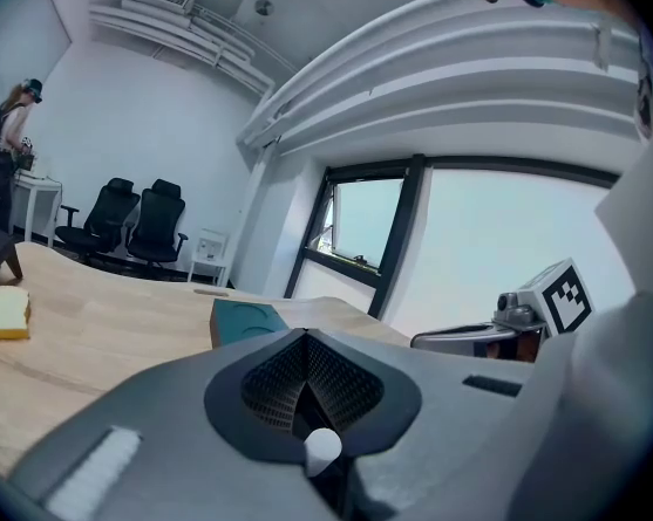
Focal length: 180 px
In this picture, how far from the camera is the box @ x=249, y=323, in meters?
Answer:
0.329 m
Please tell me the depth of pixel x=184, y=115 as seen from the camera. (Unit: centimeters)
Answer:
133.9 cm
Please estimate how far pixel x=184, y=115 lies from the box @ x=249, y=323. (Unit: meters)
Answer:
2.644 m
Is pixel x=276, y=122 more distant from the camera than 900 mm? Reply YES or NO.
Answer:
YES
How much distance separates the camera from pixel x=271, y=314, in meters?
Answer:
0.406 m
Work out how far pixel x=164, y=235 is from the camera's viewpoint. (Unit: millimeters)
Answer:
1540 mm
